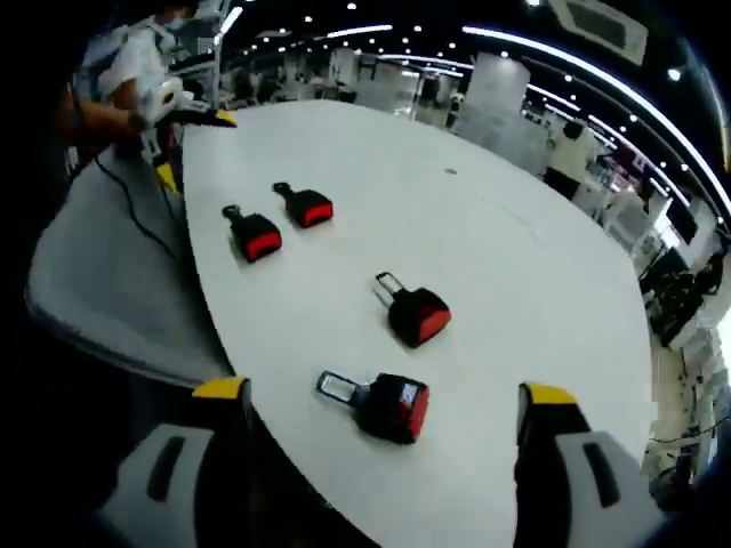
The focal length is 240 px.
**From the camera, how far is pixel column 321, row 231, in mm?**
Looks like 313 millimeters.

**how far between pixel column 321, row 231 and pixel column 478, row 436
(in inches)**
About 12.0 inches, straight-line.

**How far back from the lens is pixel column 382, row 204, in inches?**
Roughly 15.2 inches.

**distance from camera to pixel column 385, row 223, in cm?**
It's 35.5 centimeters away.

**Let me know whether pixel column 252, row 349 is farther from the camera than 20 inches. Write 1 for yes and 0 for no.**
0

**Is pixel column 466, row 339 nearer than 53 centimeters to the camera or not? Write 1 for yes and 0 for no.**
1

